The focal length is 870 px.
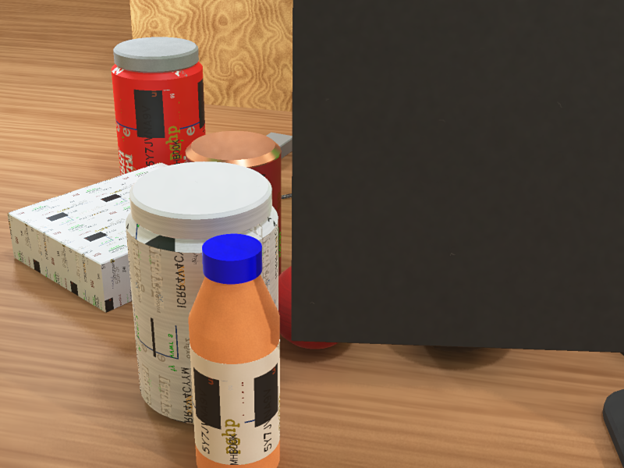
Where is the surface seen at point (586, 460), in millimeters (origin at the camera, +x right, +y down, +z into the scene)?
(157, 129, 497)

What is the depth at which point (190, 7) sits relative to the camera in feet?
3.381

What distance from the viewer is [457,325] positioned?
428 mm

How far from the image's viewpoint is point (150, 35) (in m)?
1.057

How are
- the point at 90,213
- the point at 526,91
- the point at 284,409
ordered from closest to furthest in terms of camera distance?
the point at 526,91 → the point at 284,409 → the point at 90,213

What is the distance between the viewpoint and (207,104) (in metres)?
1.077

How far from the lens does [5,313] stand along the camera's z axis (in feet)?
2.070

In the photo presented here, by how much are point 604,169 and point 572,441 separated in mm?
195

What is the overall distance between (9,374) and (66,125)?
49.3 centimetres

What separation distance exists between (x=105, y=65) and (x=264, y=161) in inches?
28.47

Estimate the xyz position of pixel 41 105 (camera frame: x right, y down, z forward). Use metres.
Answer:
(-0.330, -0.157, 1.065)

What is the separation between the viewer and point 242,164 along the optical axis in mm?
576

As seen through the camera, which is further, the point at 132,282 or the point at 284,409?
the point at 284,409

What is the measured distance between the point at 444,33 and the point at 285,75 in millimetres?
687

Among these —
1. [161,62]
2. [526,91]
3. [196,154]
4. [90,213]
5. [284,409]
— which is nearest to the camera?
[526,91]

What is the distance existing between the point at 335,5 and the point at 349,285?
0.134 metres

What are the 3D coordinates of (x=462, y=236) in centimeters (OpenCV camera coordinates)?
(7.0, 0.1, 40.7)

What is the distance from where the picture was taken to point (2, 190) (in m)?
0.830

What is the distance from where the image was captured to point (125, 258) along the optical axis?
2.066 feet

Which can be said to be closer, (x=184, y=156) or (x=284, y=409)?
(x=284, y=409)

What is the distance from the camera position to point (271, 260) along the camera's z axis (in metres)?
0.496

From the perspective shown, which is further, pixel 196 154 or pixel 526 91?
pixel 196 154

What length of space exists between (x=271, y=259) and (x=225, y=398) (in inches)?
3.42
